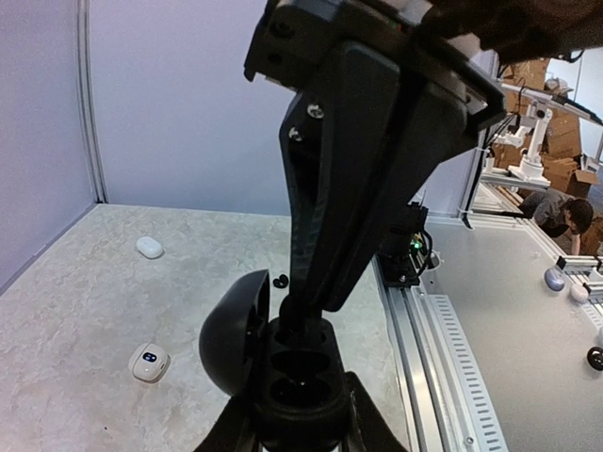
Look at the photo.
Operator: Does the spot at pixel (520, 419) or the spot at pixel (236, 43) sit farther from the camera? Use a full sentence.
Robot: In terms of distance to the camera, between the spot at pixel (520, 419) and the spot at pixel (236, 43) the larger belongs to the spot at pixel (236, 43).
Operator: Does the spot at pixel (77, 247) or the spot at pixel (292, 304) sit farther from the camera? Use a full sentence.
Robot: In terms of distance to the camera, between the spot at pixel (77, 247) and the spot at pixel (292, 304) the larger belongs to the spot at pixel (77, 247).
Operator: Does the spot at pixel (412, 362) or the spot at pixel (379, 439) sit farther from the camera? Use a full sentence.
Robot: In terms of distance to the camera, between the spot at pixel (412, 362) and the spot at pixel (379, 439) the larger belongs to the spot at pixel (412, 362).
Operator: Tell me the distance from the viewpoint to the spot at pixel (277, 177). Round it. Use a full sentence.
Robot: The spot at pixel (277, 177) appears at a camera distance of 78 centimeters.
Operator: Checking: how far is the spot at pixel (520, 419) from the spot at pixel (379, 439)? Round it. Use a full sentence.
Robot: Going straight from the spot at pixel (520, 419) to the spot at pixel (379, 439) covers 42 centimeters.
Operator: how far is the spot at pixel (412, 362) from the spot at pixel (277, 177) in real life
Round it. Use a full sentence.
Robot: The real-world distance between the spot at pixel (277, 177) and the spot at pixel (412, 362) is approximately 53 centimeters.
